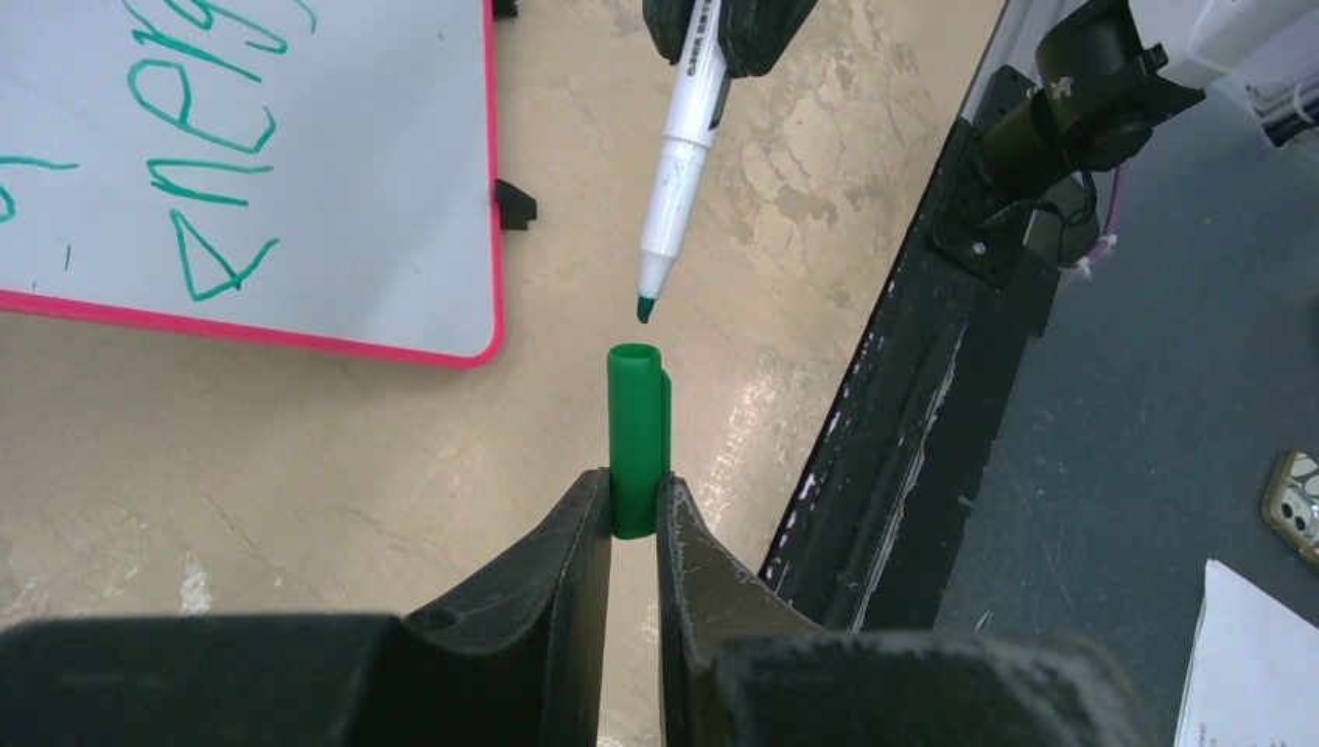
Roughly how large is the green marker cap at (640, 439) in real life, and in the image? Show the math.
Actual size ≈ 4.1 cm
Endpoints: (638, 344), (643, 535)
Apparent size = √((643 − 638)² + (535 − 344)²) = 191 px
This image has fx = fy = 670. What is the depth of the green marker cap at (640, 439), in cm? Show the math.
Distance = focal length × actual size / apparent size = 670 × 4.1 / 191 = 14.4 cm
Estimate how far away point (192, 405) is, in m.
0.325
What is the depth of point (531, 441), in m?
0.370
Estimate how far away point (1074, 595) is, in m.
0.441
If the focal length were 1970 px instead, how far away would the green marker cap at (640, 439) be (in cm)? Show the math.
Distance = focal length × actual size / apparent size = 1970 × 4.1 / 191 = 42.3 cm
